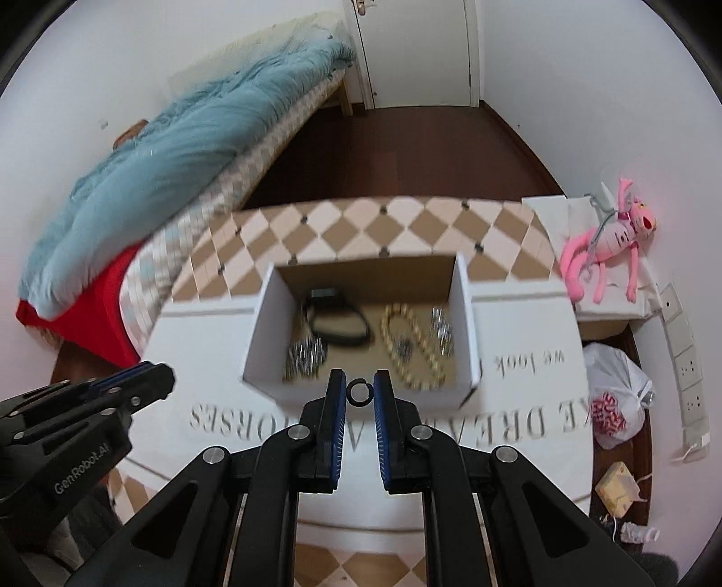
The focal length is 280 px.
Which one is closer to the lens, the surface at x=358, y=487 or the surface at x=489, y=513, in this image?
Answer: Should be the surface at x=489, y=513.
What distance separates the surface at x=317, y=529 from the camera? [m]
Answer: Somewhere near 0.184 m.
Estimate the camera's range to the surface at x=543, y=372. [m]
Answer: It's 0.224 m away.
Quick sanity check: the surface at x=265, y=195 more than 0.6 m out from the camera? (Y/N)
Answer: Y
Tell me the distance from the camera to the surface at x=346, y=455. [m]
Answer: Somewhere near 0.221 m.
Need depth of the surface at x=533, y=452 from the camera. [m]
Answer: Somewhere near 0.187 m.
